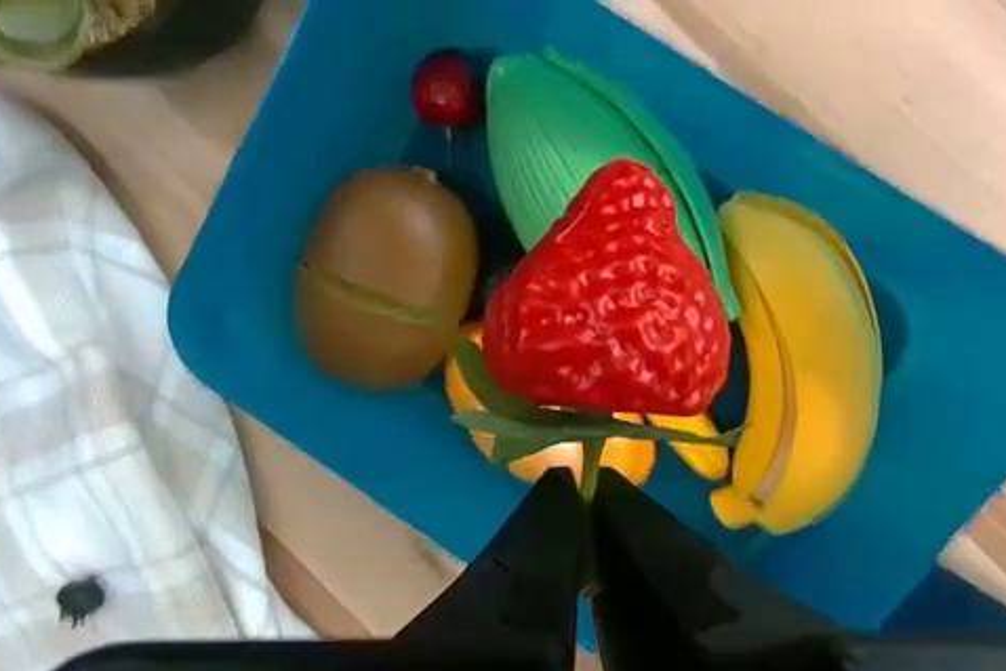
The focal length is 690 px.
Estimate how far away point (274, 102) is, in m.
0.16
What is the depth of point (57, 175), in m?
0.23
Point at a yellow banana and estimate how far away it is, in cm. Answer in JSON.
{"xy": [811, 318], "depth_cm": 17.8}
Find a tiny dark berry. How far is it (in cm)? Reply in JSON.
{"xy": [81, 596], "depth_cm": 24.2}
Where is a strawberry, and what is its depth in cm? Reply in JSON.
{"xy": [605, 337], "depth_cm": 8.5}
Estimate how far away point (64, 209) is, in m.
0.23
